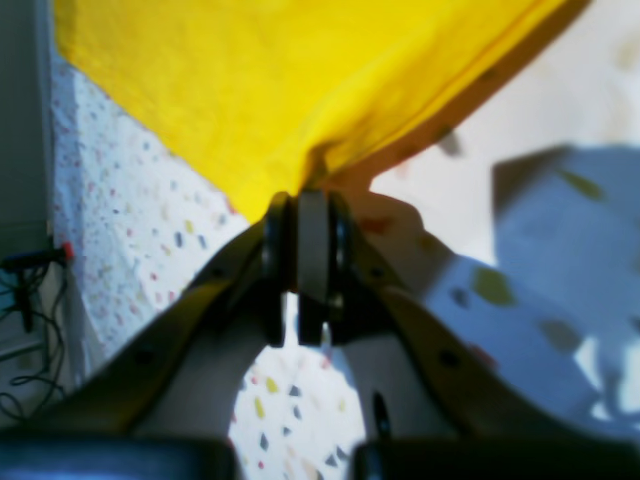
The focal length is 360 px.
**Question:** What's the camera's distance to the T-shirt seen at (271, 80)? Use centimeters.
**Answer:** 16.7

**Question:** How far back from the lens is pixel (384, 44)? Use centimeters.
**Answer:** 12.3

**Question:** what depth is pixel (329, 443) at
Use centimeters.
**Answer:** 17.5

**Question:** How far is pixel (604, 21) from me, looking through this camera? Use centimeters.
**Answer:** 8.2

**Question:** closest to cam between pixel (501, 44) and pixel (119, 85)?
**Answer:** pixel (501, 44)

